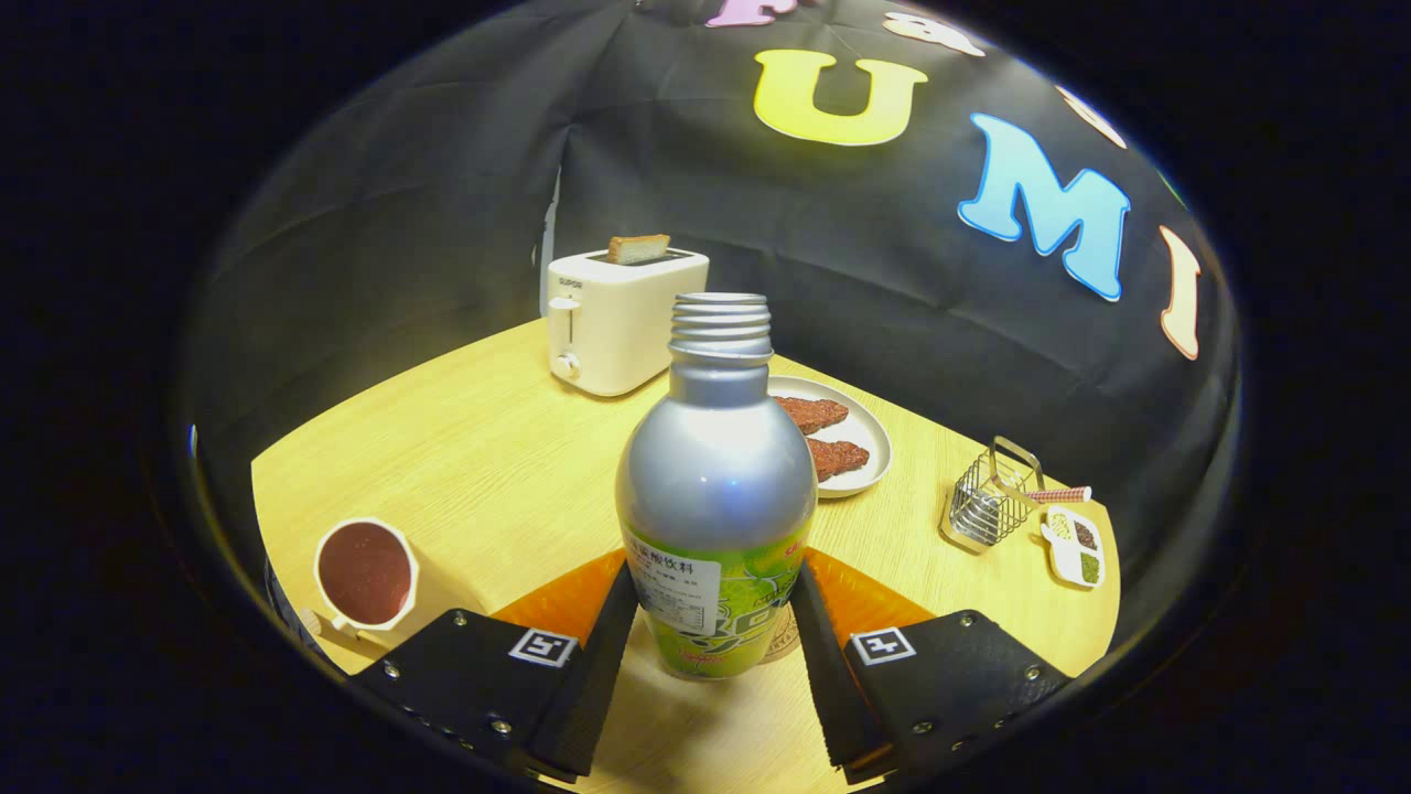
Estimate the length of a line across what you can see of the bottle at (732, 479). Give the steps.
Real size: about 5.8 cm
Opposite edges: (618, 504), (814, 462)
Apparent size = sqrt((814 - 618)^2 + (504 - 462)^2) = 200 px
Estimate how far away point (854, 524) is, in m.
0.310
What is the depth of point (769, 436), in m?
0.094
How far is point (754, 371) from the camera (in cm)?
9.2
